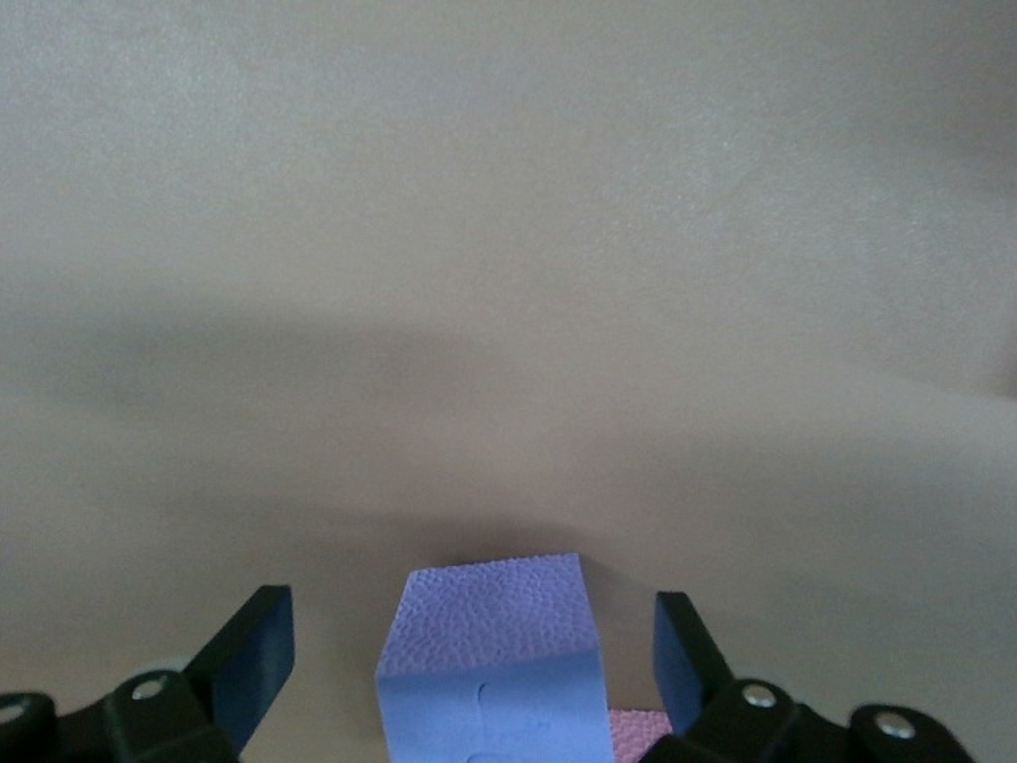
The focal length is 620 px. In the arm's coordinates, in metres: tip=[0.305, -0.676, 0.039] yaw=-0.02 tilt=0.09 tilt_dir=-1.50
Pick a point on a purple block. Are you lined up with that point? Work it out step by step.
Purple block: at (494, 649)
Spot straight below the gripper: (474, 621)
Gap right in the picture ≈ 0.005 m
Gap up in the picture ≈ -0.001 m
Picture right, in the arm's axes = (cos(yaw), sin(yaw)) = (cos(-0.02), sin(-0.02)) = (1.000, -0.020)
Picture up, in the arm's axes = (-sin(yaw), cos(yaw)) = (0.020, 1.000)
Move = gap right · picture right + gap up · picture up = 0.005 · (1.000, -0.020) + (-0.001) · (0.020, 1.000) = (0.005, -0.001) m
Goal = tip + move = (0.305, -0.676) + (0.005, -0.001) = (0.310, -0.677) m
Distance to move = √(0.005² + (-0.001)²) = 0.005 m
Lined up (within 0.02 m)? 0.005 < 0.02, so yes
